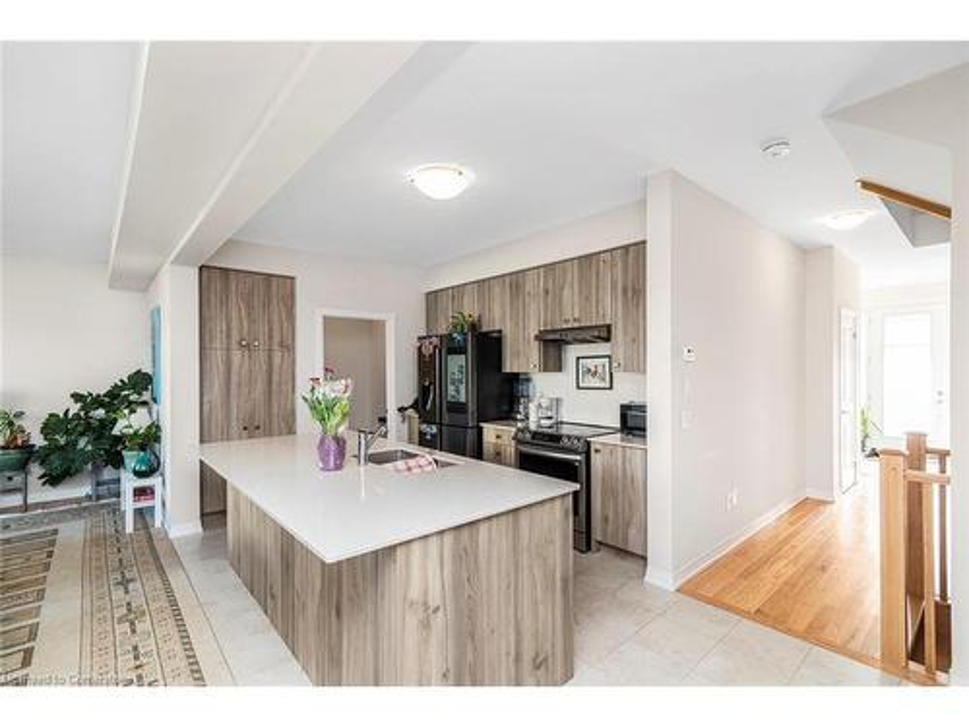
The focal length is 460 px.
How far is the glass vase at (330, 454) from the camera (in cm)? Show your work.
Edge pixels: (331, 434), (331, 471)
True size ~ 18.4 cm
Size in pixels = 471 - 434 = 37 px
Distance from the camera = focal length * true size / size in pixels = 460 * 18.4 / 37 = 228.8 cm
